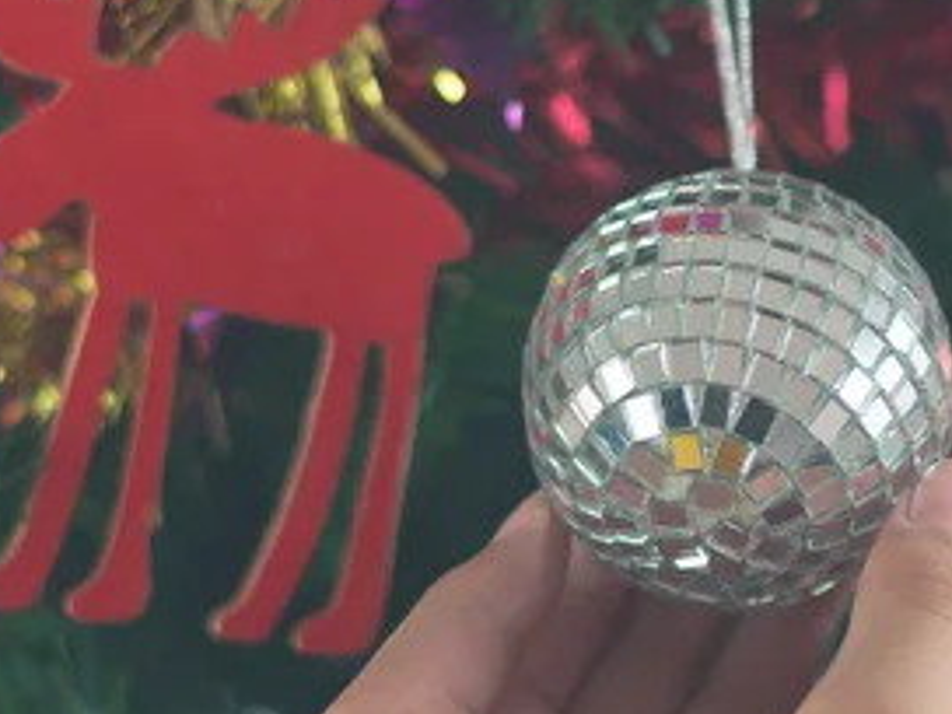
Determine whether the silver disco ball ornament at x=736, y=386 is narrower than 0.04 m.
No
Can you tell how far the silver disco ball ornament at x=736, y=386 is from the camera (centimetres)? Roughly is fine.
Its depth is about 31 cm.
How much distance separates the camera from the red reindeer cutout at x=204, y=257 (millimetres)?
Its depth is about 354 mm.
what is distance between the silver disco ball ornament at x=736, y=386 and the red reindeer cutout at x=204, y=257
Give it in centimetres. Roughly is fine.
Roughly 9 cm.
